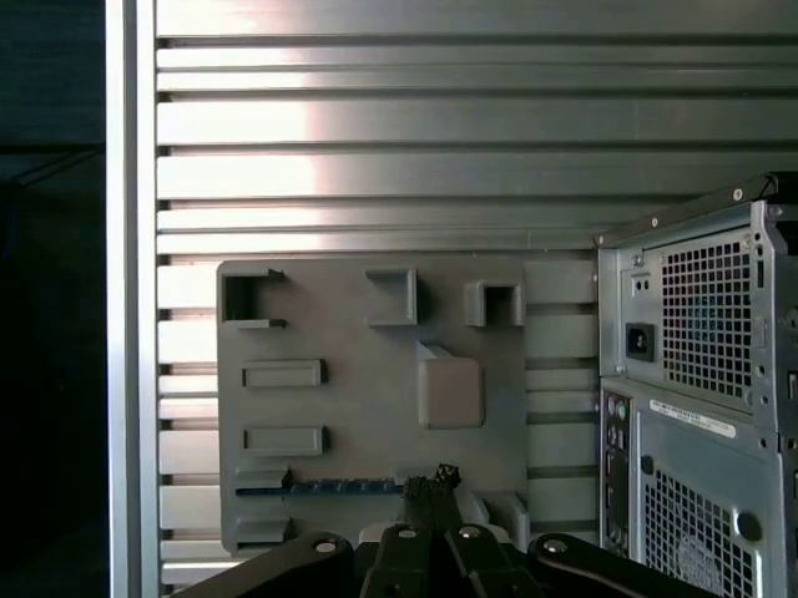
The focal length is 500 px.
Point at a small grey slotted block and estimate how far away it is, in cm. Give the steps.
Position in the image: (450, 380)
Edge pixels: (450, 356), (452, 429)
Size in the image = √((452 - 450)² + (429 - 356)²) = 73 px
True size ≈ 3.1 cm
Depth = focal length × true size / size in the image = 500 × 3.1 / 73 = 21.2 cm
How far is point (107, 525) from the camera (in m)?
1.17
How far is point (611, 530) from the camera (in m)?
0.33
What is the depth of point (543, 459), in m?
0.36
